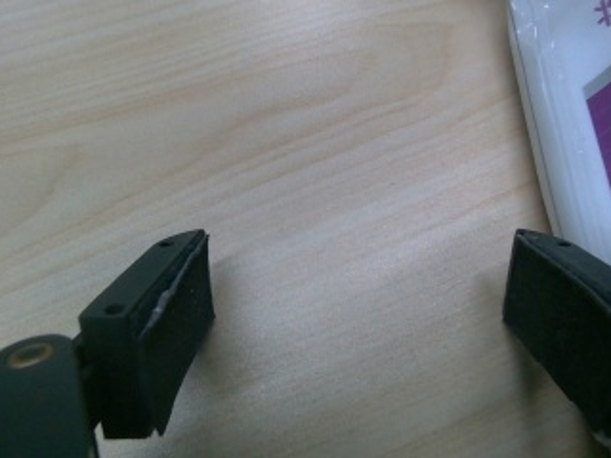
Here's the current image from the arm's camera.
1. how far between the spot at [365, 75] and the spot at [424, 191]
Give it in mm.
44
2. Range to the spot at [365, 75]? Give it in mm.
132
3. Is the spot at [379, 422] nearer the camera than the spot at [109, 98], or is it the reverse?
spot at [379, 422]
4. The spot at [52, 245] is how far from the camera? Give it in mm.
112
